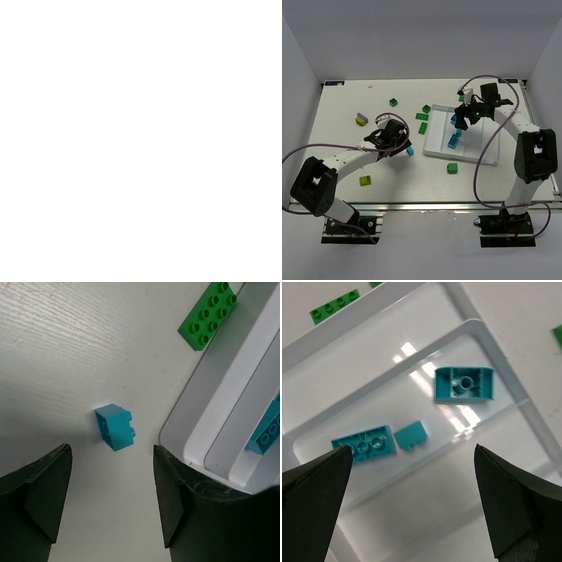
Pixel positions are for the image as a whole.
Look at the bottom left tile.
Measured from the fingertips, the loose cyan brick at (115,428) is 41 mm away.
